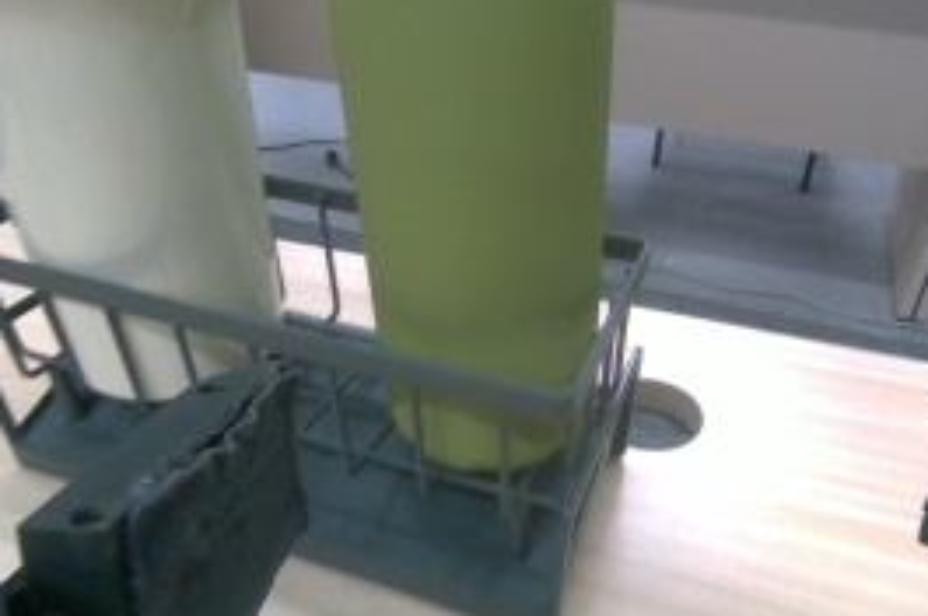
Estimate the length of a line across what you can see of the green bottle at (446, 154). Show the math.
True size ≈ 6.2 cm
Edge pixels: (355, 154), (604, 154)
Size in the image = 604 - 355 = 249 px
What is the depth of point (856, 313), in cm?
160.3
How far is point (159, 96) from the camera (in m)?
0.213
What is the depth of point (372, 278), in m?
0.217
